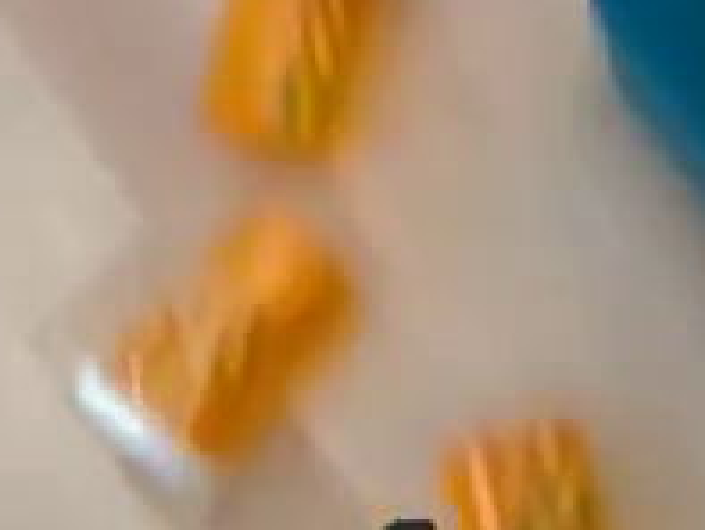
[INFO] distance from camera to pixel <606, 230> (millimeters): 317
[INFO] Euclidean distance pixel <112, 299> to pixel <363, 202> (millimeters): 75
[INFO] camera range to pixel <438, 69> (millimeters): 332
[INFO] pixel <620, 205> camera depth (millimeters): 318
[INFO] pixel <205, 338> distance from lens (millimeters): 295
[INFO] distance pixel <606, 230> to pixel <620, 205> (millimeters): 8
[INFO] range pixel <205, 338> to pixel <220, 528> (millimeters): 60
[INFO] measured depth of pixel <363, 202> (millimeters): 329
